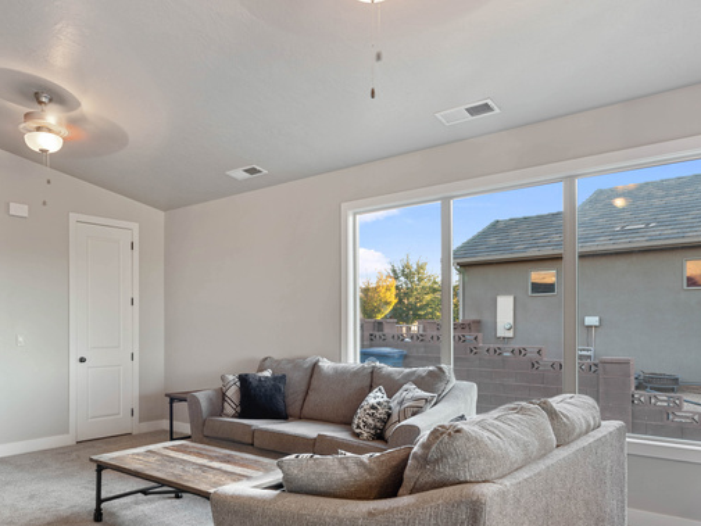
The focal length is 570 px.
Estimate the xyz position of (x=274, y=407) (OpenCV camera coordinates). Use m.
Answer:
(-0.64, 1.19, 4.47)

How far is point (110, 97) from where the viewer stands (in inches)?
163

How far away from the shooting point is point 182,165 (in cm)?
525

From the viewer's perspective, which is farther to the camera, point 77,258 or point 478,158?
point 77,258

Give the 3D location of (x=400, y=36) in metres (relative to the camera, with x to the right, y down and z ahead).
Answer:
(0.23, -1.17, 3.29)

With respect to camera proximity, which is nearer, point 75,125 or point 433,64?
point 433,64

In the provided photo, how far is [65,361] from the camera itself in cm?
536

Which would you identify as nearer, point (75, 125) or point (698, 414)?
point (698, 414)

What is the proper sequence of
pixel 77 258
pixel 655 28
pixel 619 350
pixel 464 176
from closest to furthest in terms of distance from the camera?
pixel 655 28 → pixel 619 350 → pixel 464 176 → pixel 77 258

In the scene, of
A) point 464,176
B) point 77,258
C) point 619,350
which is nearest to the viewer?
point 619,350

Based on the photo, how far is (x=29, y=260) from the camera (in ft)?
16.9

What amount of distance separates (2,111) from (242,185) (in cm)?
212

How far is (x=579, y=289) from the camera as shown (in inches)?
154

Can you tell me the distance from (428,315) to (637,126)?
5.87 ft

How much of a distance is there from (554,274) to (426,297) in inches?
37.6

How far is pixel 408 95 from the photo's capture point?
151 inches

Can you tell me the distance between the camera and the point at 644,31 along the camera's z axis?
3188 mm

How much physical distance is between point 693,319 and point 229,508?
302cm

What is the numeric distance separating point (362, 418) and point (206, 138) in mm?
2569

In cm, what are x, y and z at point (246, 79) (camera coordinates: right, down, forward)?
(-71, -117, 384)

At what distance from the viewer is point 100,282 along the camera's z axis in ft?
19.0

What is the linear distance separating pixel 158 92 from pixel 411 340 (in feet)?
8.67

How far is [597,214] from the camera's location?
3.94 metres
